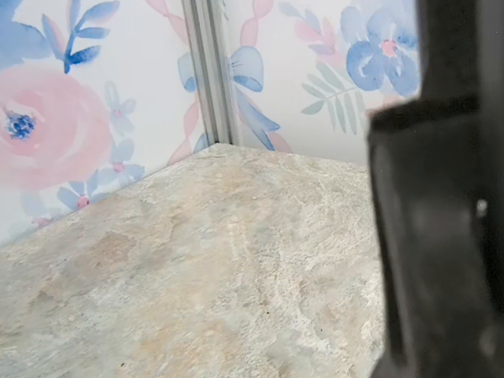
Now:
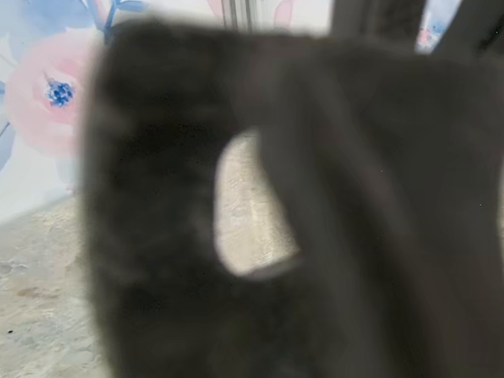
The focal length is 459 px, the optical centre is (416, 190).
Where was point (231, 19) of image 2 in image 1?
[196, 39]
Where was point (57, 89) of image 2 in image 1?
[17, 121]
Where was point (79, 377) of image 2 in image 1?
out of view
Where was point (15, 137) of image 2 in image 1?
out of view
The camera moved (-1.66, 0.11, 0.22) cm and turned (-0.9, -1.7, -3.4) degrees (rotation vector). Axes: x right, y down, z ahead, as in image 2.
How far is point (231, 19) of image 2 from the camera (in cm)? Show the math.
Same point in image 1: (196, 39)
Lens distortion: small, but non-square pixels can throw off triangulation
Depth by eye ≈ 64.9 cm
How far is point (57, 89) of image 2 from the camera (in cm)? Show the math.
Same point in image 1: (17, 121)
Lens distortion: small, but non-square pixels can throw off triangulation
Depth by eye ≈ 46.6 cm
